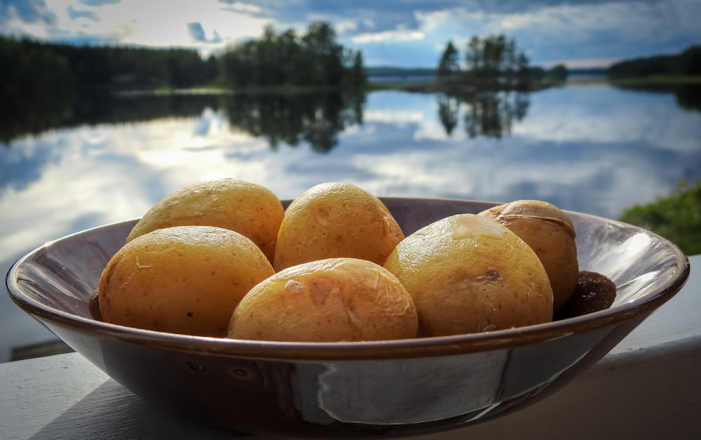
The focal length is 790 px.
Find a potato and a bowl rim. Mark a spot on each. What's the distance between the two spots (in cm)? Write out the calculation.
Potato: at (327, 304), depth ≈ 28.5 cm
Bowl rim: at (348, 349), depth ≈ 24.6 cm
Offset across the image ≈ 1.2 cm
Depth offset = 28.5 − 24.6 = 3.9 cm
Distance = √(offset across the image² + depth offset²) = √(1.2² + 3.9²) = 4.1 cm
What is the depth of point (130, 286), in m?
0.318
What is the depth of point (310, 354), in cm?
24.7
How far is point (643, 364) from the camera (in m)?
0.410
